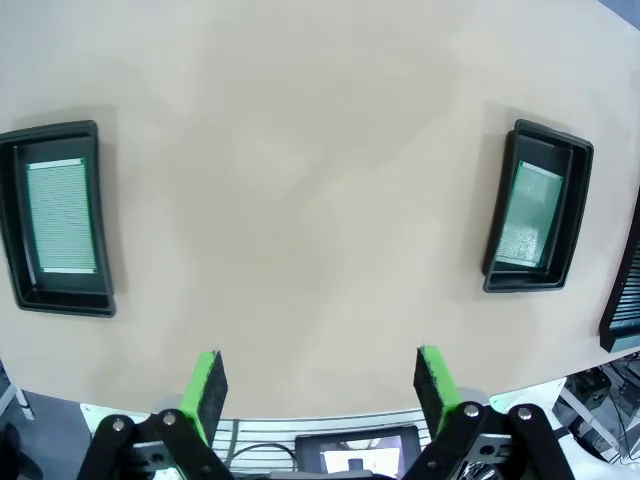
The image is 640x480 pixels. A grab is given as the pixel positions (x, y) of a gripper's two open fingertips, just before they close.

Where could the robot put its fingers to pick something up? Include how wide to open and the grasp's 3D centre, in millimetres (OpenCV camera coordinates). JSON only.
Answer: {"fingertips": [[532, 298], [544, 257]], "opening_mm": 58, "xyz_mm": [281, 43, 407]}

